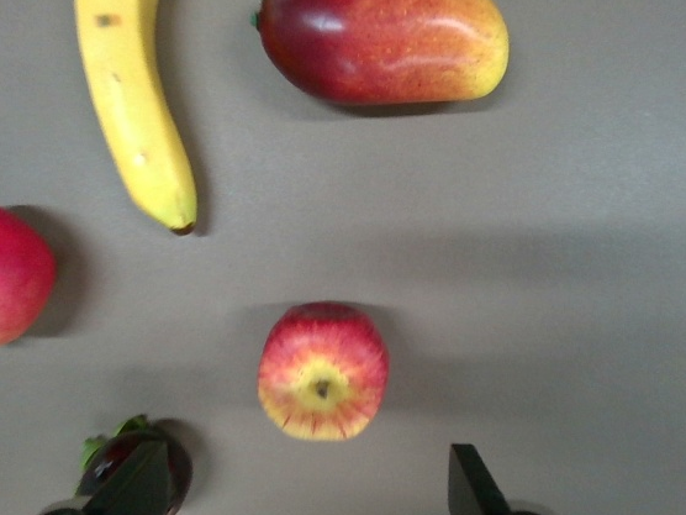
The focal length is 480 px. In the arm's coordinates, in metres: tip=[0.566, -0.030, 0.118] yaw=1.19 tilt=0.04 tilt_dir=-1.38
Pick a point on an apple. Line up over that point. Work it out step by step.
Apple: at (325, 361)
Where the gripper would land: (321, 403)
Offset right in the picture ≈ 0.002 m
Offset up in the picture ≈ 0.021 m
Picture right, in the arm's axes = (cos(yaw), sin(yaw)) = (cos(1.19), sin(1.19)) = (0.372, 0.928)
Picture up, in the arm's axes = (-sin(yaw), cos(yaw)) = (-0.928, 0.372)
Move = offset right × picture right + offset up × picture up = 0.002 × (0.372, 0.928) + 0.021 × (-0.928, 0.372) = (-0.019, 0.010) m
New position = tip + move = (0.566, -0.030) + (-0.019, 0.010) = (0.547, -0.020) m
Length of the move = √((-0.019)² + 0.010²) = 0.021 m
Lined up before the move (within 0.02 m)? 0.021 ≥ 0.02, so no
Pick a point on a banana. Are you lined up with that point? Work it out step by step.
Banana: at (116, 17)
Where the gripper would land: (321, 403)
Offset right in the picture ≈ -0.097 m
Offset up in the picture ≈ 0.188 m
Picture right, in the arm's axes = (cos(yaw), sin(yaw)) = (cos(1.19), sin(1.19)) = (0.372, 0.928)
Picture up, in the arm's axes = (-sin(yaw), cos(yaw)) = (-0.928, 0.372)
Move = offset right × picture right + offset up × picture up = -0.097 × (0.372, 0.928) + 0.188 × (-0.928, 0.372) = (-0.211, -0.020) m
New position = tip + move = (0.566, -0.030) + (-0.211, -0.020) = (0.355, -0.050) m
Length of the move = √((-0.211)² + (-0.020)²) = 0.212 m
Lined up (within 0.02 m)? 0.212 ≥ 0.02, so no
